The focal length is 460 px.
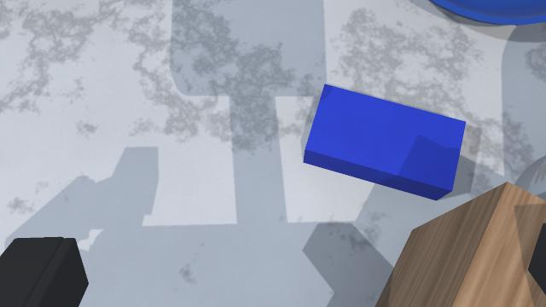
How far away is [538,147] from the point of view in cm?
18.3

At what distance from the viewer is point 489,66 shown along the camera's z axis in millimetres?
194

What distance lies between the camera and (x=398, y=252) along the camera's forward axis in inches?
6.78

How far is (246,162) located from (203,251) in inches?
1.50

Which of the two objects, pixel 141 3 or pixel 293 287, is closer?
pixel 293 287

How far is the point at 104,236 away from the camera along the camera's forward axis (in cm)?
17.7

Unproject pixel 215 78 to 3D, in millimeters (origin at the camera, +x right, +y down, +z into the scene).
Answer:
(-24, -32, 195)

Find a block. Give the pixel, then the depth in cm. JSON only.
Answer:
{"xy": [385, 142], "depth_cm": 16.7}

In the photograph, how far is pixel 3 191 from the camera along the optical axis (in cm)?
18.3

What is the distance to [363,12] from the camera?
7.99 inches

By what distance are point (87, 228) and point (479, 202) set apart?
0.458ft

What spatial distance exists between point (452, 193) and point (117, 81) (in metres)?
0.144

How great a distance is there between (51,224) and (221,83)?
8.7 cm

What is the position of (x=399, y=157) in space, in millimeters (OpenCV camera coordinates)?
(45, 1, 165)

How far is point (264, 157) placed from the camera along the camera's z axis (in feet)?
0.605

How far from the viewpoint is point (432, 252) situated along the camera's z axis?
12.9cm

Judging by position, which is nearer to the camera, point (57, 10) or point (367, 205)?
point (367, 205)
